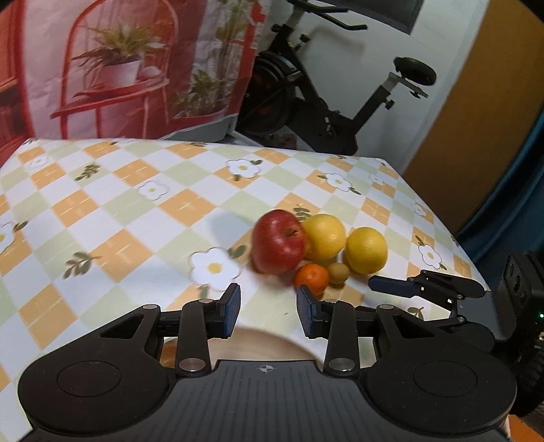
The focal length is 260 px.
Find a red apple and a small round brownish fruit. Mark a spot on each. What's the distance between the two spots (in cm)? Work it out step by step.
Red apple: at (278, 238), depth ≈ 24.3 cm
Small round brownish fruit: at (339, 272), depth ≈ 27.5 cm
Gap in the image plane ≈ 8.0 cm
Depth gap = 27.5 - 24.3 = 3.2 cm
Distance = √(gap in the image plane² + depth gap²) = √(8.0² + 3.2²) = 8.6 cm
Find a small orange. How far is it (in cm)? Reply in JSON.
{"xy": [312, 275], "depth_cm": 25.5}
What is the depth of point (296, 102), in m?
1.18
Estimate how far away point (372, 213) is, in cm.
41.2
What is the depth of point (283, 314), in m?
0.25
